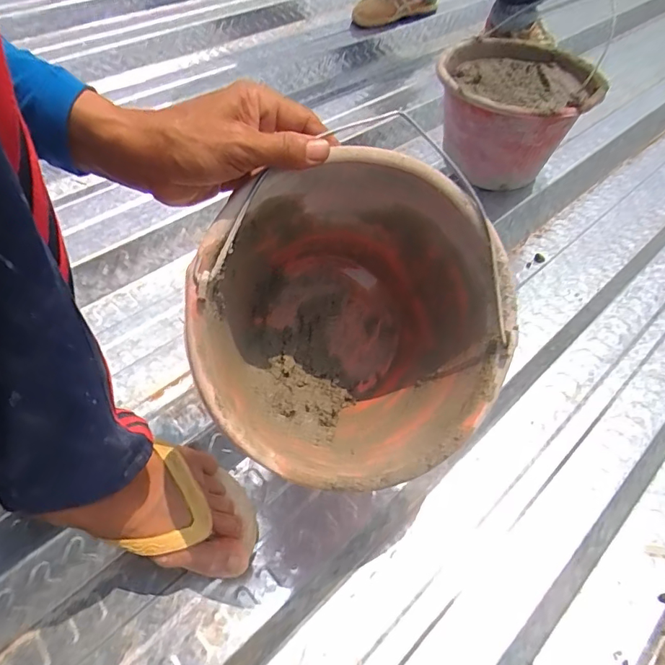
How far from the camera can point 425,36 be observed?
1272mm

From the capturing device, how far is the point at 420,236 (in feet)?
1.407

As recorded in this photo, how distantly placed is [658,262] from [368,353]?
0.490 meters

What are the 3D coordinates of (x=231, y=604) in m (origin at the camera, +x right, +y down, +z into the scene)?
(-0.094, 0.253, 0.444)

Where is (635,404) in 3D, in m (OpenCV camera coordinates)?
(0.343, 0.082, 0.538)

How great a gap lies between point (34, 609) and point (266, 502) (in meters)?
0.224

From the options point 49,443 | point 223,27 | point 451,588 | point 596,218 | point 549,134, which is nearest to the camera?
point 49,443

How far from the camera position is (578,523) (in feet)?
1.488

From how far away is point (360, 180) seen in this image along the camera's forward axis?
0.383 metres

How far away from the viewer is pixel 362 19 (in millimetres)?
1266

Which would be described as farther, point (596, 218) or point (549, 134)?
point (596, 218)

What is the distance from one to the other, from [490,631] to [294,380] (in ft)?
0.891

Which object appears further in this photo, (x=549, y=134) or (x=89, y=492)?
(x=549, y=134)

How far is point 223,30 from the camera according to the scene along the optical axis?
4.398 ft

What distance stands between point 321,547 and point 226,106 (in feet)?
1.327

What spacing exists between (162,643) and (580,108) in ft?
2.642

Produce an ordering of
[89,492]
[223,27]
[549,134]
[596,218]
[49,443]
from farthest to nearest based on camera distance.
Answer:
1. [223,27]
2. [596,218]
3. [549,134]
4. [89,492]
5. [49,443]

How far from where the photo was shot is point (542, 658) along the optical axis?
0.423 metres

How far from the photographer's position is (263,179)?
332mm

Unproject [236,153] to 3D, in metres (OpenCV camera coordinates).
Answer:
(-0.062, -0.117, 0.311)

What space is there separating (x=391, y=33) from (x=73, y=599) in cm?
138.9

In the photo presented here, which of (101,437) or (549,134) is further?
(549,134)

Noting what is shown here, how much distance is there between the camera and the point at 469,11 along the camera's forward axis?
1338mm
